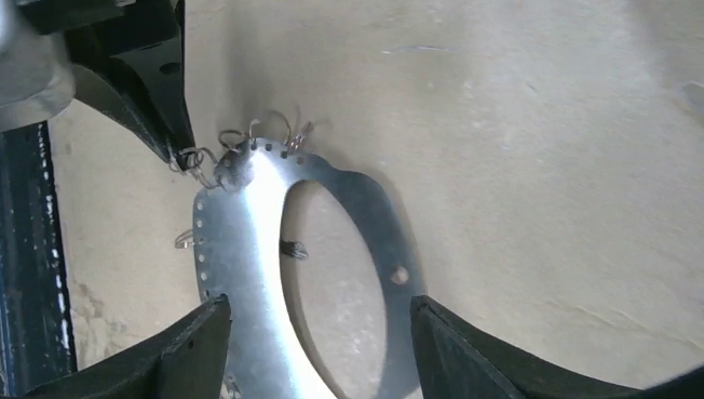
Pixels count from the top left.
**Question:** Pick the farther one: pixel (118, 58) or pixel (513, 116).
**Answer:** Pixel (513, 116)

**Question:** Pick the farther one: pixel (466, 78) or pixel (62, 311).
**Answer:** Pixel (62, 311)

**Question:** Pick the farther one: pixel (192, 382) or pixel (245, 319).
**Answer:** Pixel (245, 319)

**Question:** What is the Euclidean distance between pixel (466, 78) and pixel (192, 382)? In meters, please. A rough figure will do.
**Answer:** 0.18 m

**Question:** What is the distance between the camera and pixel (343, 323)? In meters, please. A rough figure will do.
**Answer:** 0.24 m

